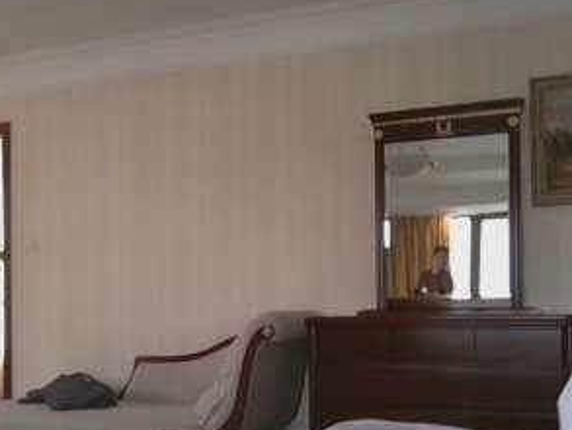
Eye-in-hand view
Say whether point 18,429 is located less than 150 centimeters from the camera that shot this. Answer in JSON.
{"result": false}

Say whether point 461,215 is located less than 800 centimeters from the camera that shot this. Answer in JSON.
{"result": true}

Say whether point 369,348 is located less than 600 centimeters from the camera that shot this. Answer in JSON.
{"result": true}

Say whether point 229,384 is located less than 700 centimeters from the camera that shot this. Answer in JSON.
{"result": true}

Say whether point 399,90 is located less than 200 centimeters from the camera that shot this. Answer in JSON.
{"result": false}

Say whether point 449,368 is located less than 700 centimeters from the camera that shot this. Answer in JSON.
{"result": true}

